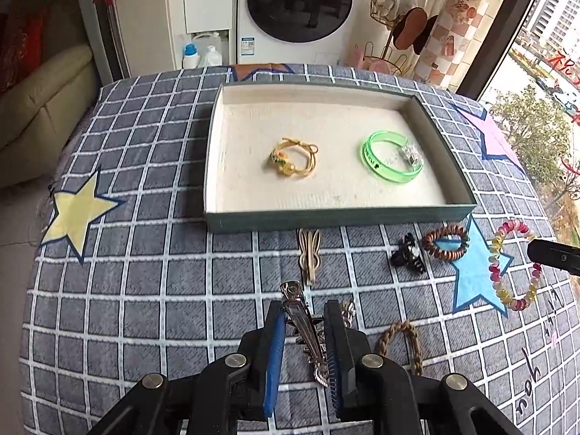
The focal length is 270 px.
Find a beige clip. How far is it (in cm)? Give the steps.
Location: (309, 252)
Endpoints: (308, 229), (308, 286)
Size in the image = 286 - 229 = 57 px
Physical size ≈ 5.5 cm
Distance = focal length · physical size / size in the image = 270 · 5.5 / 57 = 26.1 cm
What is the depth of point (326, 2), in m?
0.934
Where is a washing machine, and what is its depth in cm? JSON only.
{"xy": [298, 1], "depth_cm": 92.7}
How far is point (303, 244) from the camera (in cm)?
25.8
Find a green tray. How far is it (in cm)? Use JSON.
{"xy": [342, 219], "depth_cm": 25.6}
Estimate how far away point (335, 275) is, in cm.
24.7
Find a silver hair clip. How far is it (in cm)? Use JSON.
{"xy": [305, 325], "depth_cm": 12.1}
